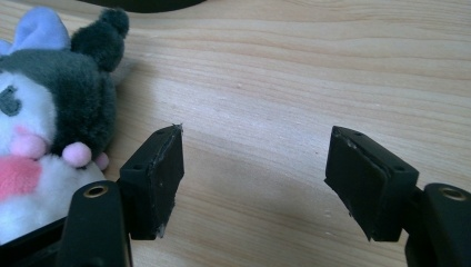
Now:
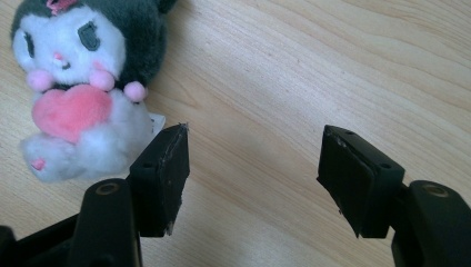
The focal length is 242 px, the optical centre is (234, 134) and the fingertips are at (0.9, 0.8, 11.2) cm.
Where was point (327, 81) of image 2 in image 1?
[311, 96]
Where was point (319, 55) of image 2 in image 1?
[291, 73]
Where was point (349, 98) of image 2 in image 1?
[343, 106]
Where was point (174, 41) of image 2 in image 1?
[133, 102]
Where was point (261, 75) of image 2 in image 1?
[235, 109]
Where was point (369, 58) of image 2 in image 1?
[347, 61]
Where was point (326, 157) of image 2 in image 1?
[334, 159]
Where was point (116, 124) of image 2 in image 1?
[45, 194]
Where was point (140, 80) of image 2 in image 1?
[83, 140]
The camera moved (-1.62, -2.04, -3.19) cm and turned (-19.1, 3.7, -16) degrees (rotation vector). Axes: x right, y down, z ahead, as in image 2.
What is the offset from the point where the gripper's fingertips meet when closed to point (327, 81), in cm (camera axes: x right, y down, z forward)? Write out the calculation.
Same point in image 1: (311, 96)
Lens distortion: small
With the camera's turn undone = (311, 96) rotated by (19.1, -3.7, 16) degrees = (321, 32)
Shift in y = 32 - 81 = -49 px
Pixels from centre = 32 - 134 = -102 px
Depth = (focal length * move down - pixels from centre * move ahead) / shift = (242 * (-2.04) - (-102) * (-3.19)) / (-49) = (-493.68 - 325.38) / (-49) = -819.06 / (-49) = 16.7 cm
Right of the camera = (x - centre x) * depth / focal length = (327 - 234) * 16.7 / 242 = 6.4 cm
Down from the camera = (y - centre y) * depth / focal length = (81 - 134) * 16.7 / 242 = -3.7 cm
From the fingertips = (right, down, depth) - fingertips = (6.4, -3.7, 16.7) - (0.9, 0.8, 11.2) = (5.5, -4.5, 5.5) cm
Would the fingertips close on that exact spot? no
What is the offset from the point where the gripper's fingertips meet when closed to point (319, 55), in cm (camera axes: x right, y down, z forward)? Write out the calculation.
Same point in image 1: (291, 73)
Lens distortion: small
With the camera's turn undone = (291, 73) rotated by (19.1, -3.7, 16) degrees = (310, -2)
Shift in y = -2 - 55 = -57 px
Pixels from centre = -2 - 134 = -136 px
Depth = (focal length * move down - pixels from centre * move ahead) / shift = (242 * (-2.04) - (-136) * (-3.19)) / (-57) = (-493.68 - 433.84) / (-57) = -927.52 / (-57) = 16.3 cm
Right of the camera = (x - centre x) * depth / focal length = (319 - 234) * 16.3 / 242 = 5.7 cm
Down from the camera = (y - centre y) * depth / focal length = (55 - 134) * 16.3 / 242 = -5.3 cm
From the fingertips = (right, down, depth) - fingertips = (5.7, -5.3, 16.3) - (0.9, 0.8, 11.2) = (4.8, -6.1, 5.1) cm
Would the fingertips close on that exact spot? no
